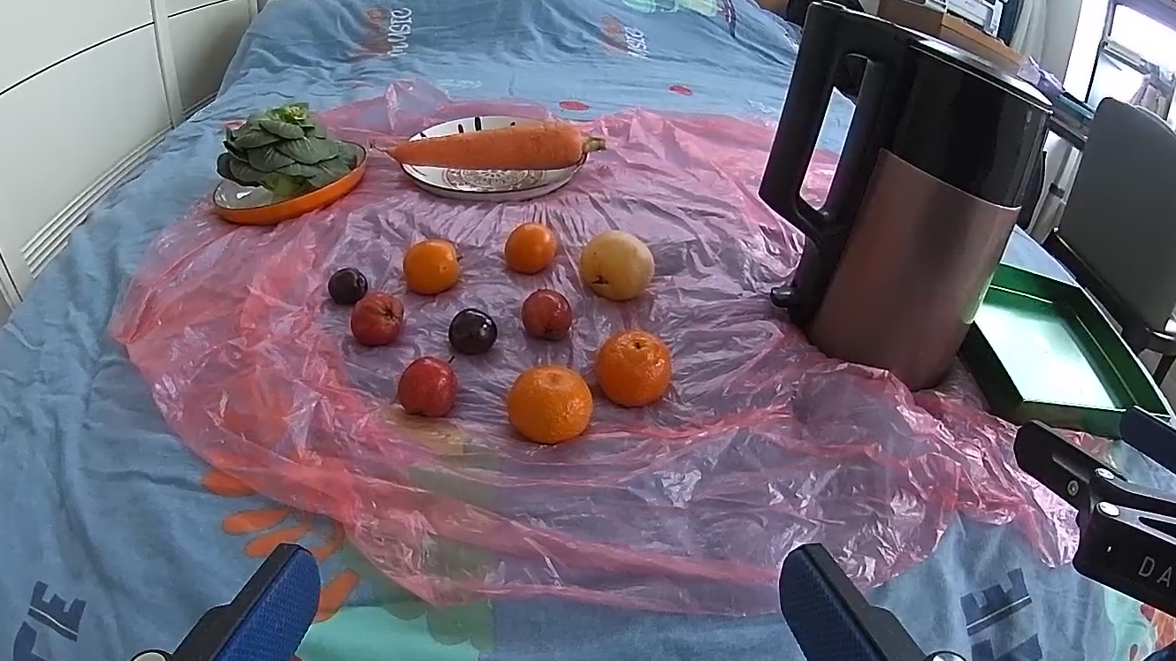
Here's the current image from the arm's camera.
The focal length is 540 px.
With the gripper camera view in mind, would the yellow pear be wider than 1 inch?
yes

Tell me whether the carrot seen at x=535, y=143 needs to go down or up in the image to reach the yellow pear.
down

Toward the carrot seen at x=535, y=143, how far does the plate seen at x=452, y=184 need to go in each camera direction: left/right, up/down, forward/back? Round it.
3 inches right, 2 inches up, 0 inches forward

